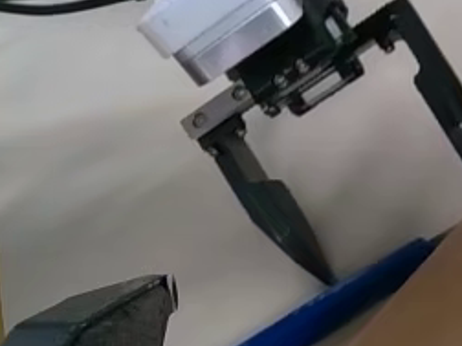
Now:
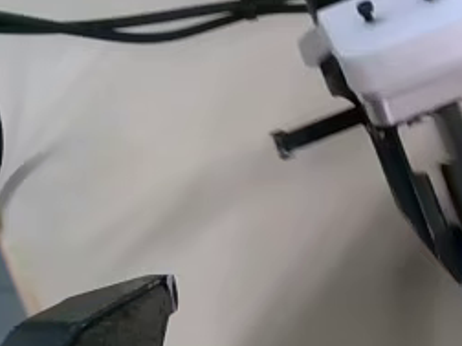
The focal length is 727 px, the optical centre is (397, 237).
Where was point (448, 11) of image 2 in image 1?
moved
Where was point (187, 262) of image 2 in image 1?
hidden
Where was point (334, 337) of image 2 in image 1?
out of view
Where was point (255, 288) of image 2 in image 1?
[218, 322]
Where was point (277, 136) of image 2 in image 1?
moved
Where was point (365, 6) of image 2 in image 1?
moved
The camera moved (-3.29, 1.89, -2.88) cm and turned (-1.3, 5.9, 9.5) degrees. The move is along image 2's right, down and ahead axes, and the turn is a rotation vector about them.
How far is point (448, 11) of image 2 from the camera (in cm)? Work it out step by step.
Same point in image 1: it moved, so can't triangulate
Depth ≈ 21.3 cm
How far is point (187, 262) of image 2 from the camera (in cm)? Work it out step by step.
Same point in image 1: hidden, so can't triangulate
Depth ≈ 31.4 cm
